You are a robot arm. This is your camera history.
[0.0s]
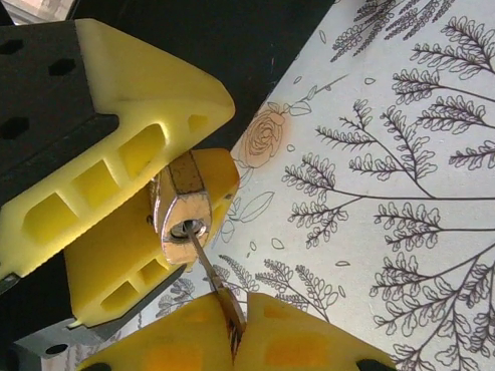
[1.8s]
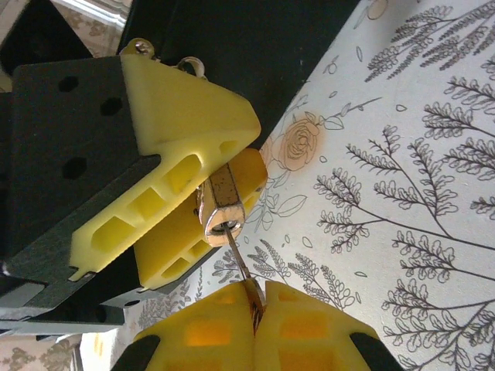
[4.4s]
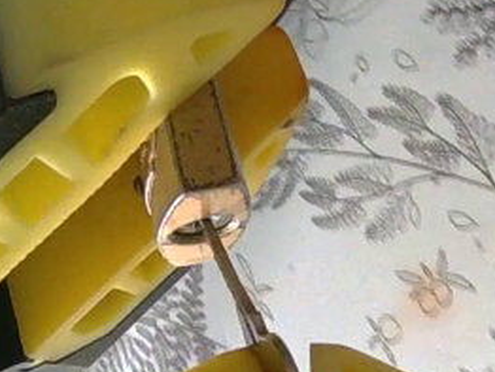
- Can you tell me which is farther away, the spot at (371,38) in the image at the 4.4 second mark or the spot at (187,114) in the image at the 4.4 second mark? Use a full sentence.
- Between the spot at (371,38) in the image at the 4.4 second mark and the spot at (187,114) in the image at the 4.4 second mark, the greater distance from the camera belongs to the spot at (371,38) in the image at the 4.4 second mark.
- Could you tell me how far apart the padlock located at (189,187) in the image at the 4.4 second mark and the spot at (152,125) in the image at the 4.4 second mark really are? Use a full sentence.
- The padlock located at (189,187) in the image at the 4.4 second mark and the spot at (152,125) in the image at the 4.4 second mark sit about 0.3 in from each other.
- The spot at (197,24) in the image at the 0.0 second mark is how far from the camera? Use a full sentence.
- The z-distance from the camera to the spot at (197,24) in the image at the 0.0 second mark is 5.4 in.
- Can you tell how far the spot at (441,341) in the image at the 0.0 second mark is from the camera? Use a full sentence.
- The spot at (441,341) in the image at the 0.0 second mark is at a depth of 3.7 in.
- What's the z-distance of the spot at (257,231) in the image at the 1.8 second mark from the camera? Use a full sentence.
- The camera sees the spot at (257,231) in the image at the 1.8 second mark at a depth of 6.4 in.
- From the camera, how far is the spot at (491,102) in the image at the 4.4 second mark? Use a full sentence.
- The spot at (491,102) in the image at the 4.4 second mark appears at a camera distance of 5.5 in.
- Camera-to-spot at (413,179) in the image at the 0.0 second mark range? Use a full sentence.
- The spot at (413,179) in the image at the 0.0 second mark appears at a camera distance of 4.3 in.
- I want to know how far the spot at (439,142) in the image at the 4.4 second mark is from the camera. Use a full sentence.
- The range from the camera to the spot at (439,142) in the image at the 4.4 second mark is 5.9 in.
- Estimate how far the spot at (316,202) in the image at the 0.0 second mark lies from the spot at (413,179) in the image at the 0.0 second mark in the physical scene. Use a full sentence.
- From the spot at (413,179) in the image at the 0.0 second mark to the spot at (316,202) in the image at the 0.0 second mark it is 1.3 in.
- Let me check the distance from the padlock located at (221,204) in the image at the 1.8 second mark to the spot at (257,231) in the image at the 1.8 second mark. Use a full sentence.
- distance from the padlock located at (221,204) in the image at the 1.8 second mark to the spot at (257,231) in the image at the 1.8 second mark is roughly 3.2 in
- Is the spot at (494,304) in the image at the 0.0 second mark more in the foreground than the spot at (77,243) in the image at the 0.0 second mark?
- Yep
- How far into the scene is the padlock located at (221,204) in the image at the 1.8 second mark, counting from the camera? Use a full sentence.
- Measured from the camera, the padlock located at (221,204) in the image at the 1.8 second mark is 3.3 in away.
